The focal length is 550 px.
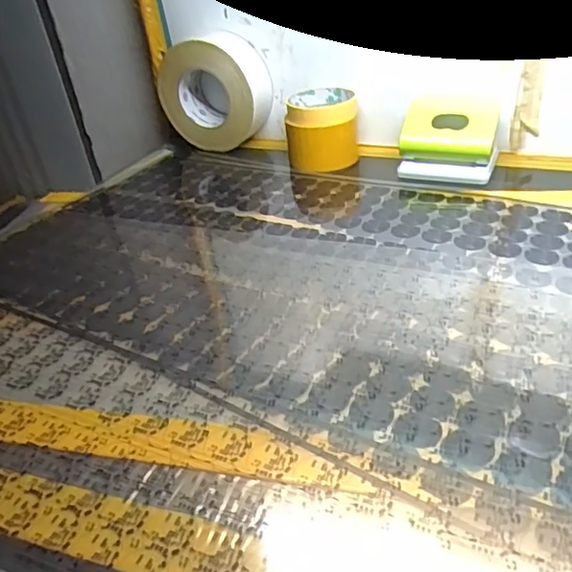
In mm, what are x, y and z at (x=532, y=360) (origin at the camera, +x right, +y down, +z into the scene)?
(162, 49, 362)

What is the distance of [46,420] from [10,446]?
1.01 inches

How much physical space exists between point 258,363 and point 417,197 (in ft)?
0.934

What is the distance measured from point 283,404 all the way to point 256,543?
93 millimetres

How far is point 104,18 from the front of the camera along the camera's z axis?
86.2cm

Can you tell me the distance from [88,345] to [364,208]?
0.299m

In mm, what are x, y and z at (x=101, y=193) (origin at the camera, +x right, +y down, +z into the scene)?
(-225, -113, 669)

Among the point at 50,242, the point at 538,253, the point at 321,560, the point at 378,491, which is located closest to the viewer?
the point at 321,560

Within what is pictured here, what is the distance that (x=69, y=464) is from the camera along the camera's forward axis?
33.2cm

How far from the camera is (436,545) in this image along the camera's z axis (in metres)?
0.264

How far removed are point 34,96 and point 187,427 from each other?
38.22 inches

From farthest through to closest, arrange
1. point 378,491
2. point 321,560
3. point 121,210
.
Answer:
1. point 121,210
2. point 378,491
3. point 321,560

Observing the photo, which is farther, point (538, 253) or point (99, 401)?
point (538, 253)

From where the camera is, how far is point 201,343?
16.23 inches

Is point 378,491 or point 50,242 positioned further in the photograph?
point 50,242

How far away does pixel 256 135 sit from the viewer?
76.7 cm

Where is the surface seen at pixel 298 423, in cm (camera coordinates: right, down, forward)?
(0.8, 8.4, 33.6)

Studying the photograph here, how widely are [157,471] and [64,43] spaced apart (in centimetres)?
82.7

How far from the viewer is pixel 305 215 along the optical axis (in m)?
0.563

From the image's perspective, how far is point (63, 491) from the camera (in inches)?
12.44

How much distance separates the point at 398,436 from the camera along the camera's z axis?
0.321m

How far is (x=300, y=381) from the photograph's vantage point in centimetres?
36.5
